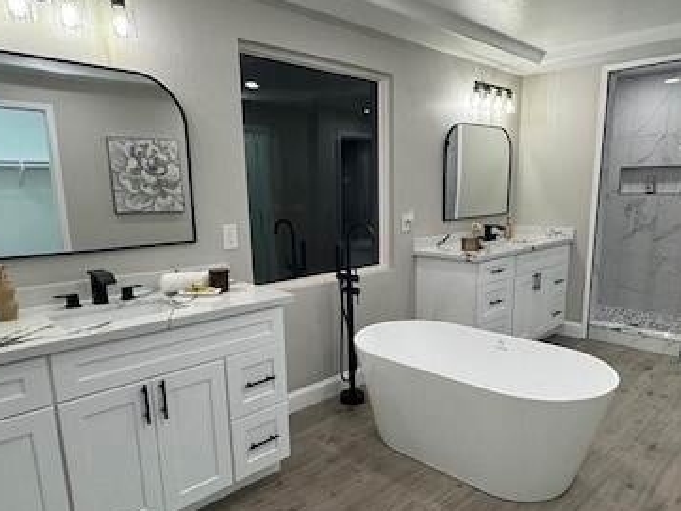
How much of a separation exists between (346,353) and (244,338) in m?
1.33

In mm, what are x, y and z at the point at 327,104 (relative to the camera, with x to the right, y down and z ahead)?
(-81, -1149, 3869)

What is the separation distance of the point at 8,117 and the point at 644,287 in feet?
15.7

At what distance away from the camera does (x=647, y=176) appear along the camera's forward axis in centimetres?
418

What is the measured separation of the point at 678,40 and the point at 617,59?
499mm

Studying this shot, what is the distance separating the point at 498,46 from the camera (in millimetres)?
3595

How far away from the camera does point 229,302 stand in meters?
2.07

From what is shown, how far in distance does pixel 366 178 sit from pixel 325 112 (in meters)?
0.70

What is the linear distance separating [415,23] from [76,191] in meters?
2.14

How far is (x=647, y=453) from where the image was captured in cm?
241

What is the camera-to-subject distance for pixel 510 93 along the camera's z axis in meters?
4.26

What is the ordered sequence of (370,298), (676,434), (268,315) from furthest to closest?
(370,298), (676,434), (268,315)

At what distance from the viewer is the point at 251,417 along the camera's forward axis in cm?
213

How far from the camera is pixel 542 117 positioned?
173 inches

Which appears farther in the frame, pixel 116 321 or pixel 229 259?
pixel 229 259

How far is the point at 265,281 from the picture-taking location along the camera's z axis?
9.97 ft

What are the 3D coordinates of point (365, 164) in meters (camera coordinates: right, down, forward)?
(0.20, -0.65, 3.63)

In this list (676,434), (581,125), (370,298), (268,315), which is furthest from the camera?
(581,125)

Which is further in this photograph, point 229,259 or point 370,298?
point 370,298

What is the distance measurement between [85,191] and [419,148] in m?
2.28

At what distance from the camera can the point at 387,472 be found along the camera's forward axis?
7.67 ft

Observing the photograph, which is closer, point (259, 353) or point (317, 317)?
point (259, 353)

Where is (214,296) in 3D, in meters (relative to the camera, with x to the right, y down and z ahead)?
(-0.56, 0.20, 2.20)
